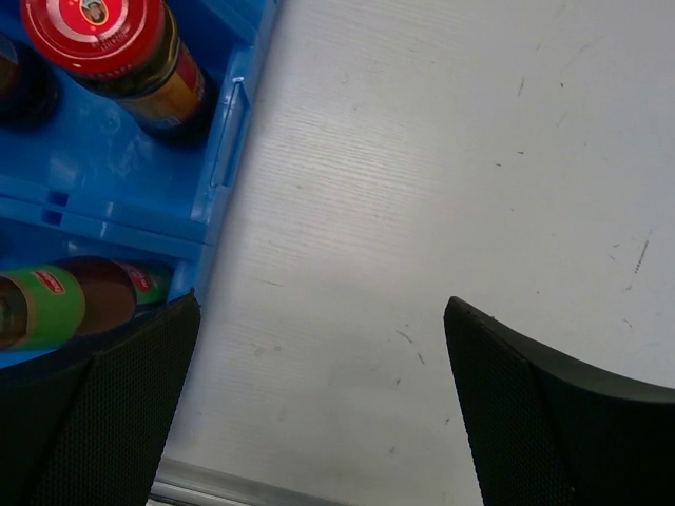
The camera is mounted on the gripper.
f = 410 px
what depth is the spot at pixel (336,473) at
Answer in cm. 32.8 centimetres
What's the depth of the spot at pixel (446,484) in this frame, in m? 0.331 metres
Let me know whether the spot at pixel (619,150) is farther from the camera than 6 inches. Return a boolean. true
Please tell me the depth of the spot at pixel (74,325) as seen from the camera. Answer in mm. 196 millimetres
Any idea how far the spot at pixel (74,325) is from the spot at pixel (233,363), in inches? 5.9 inches
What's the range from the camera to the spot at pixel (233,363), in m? 0.329 metres
